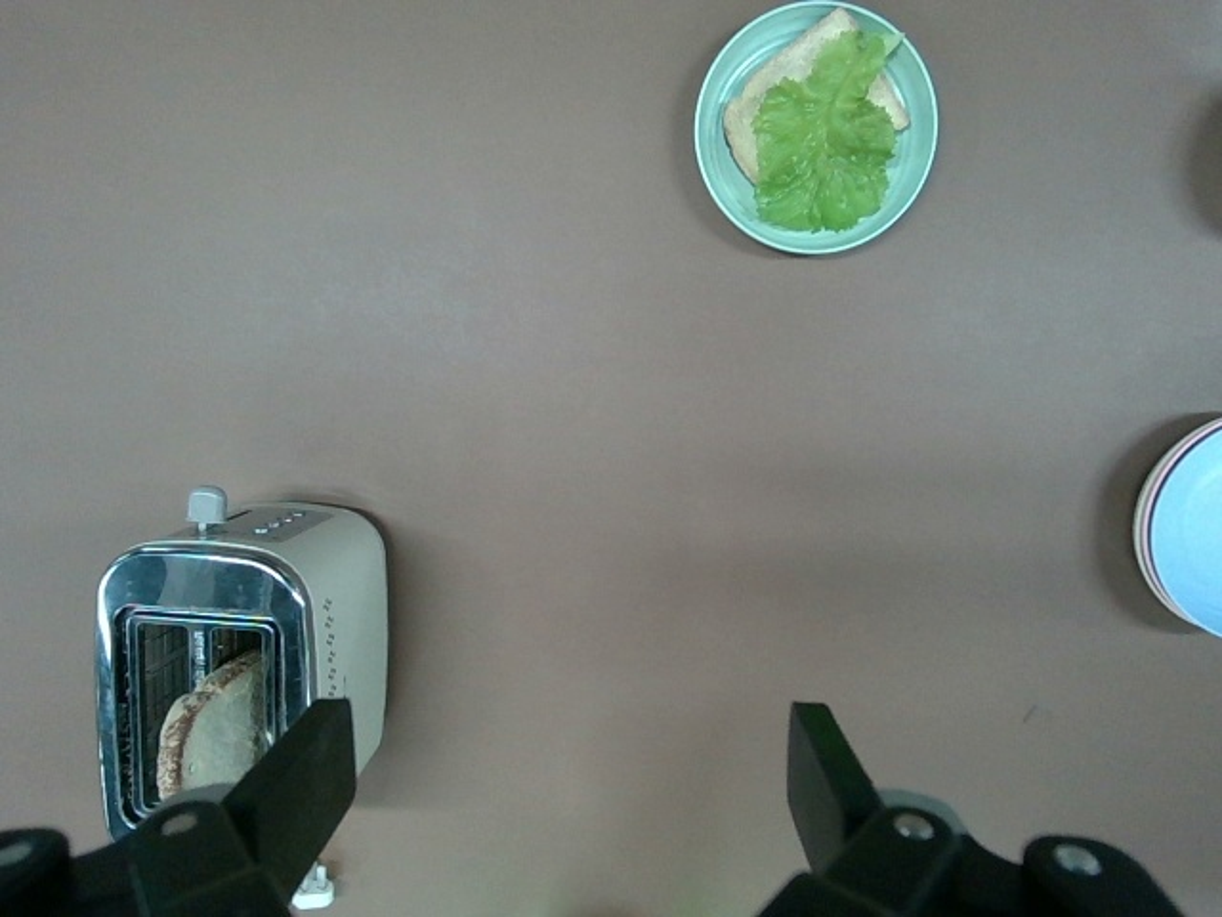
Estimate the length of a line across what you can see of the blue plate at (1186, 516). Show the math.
True span ≈ 14.1 cm
Opposite edges: (1185, 455), (1185, 616)
Span in the image = 616 - 455 = 161 px
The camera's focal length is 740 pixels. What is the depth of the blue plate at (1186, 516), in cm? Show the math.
Distance = focal length × true span / span in the image = 740 × 14.1 / 161 = 64.8 cm
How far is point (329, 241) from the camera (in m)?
0.64
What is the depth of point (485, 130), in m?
0.63
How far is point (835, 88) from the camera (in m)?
0.58
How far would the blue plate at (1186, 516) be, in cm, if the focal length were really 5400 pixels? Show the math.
Distance = focal length × true span / span in the image = 5400 × 14.1 / 161 = 472.9 cm
